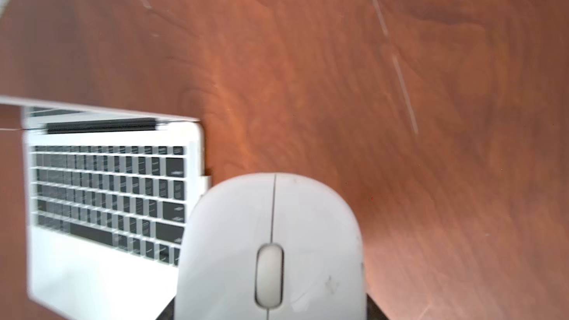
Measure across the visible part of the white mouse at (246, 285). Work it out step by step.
Actual size ~ 5.8 cm
Edge pixels: (178, 285), (364, 285)
Apparent size = 364 - 178 = 186 px
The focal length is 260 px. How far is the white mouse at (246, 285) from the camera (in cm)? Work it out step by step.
Distance = focal length * actual size / apparent size = 260 * 5.8 / 186 = 8.1 cm
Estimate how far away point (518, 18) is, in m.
0.135
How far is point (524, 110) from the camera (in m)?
0.134
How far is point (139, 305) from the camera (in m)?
0.262
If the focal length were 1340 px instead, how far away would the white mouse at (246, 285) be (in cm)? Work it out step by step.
Distance = focal length * actual size / apparent size = 1340 * 5.8 / 186 = 41.8 cm
